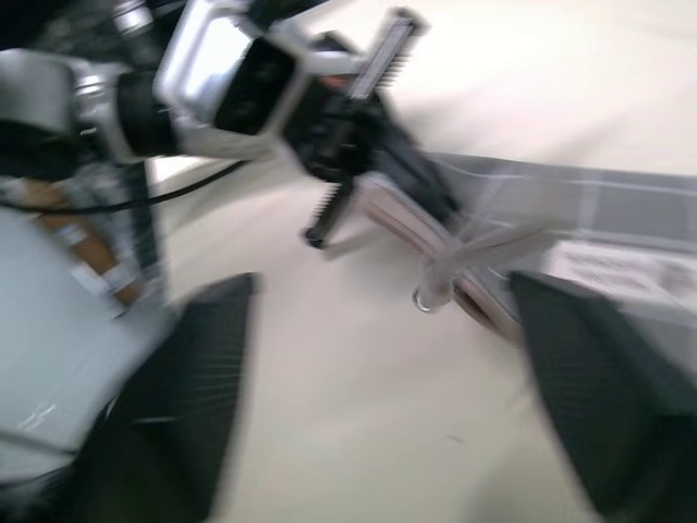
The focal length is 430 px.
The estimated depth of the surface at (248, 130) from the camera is 0.187 m.
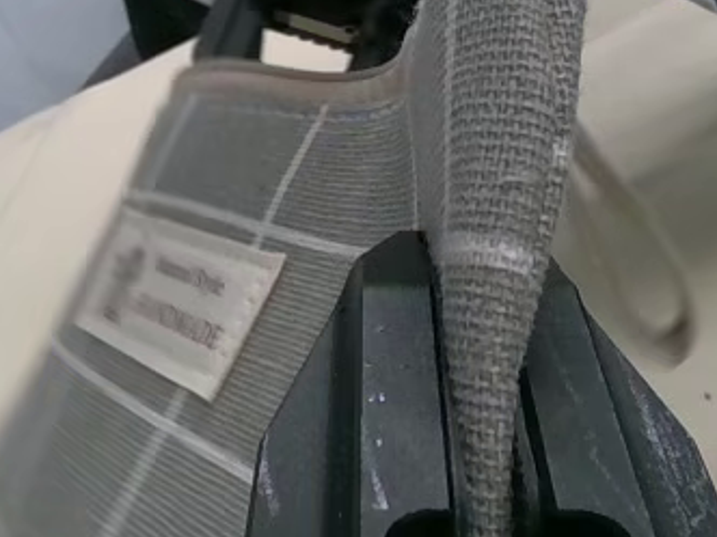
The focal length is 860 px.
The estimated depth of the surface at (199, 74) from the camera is 0.186 m.
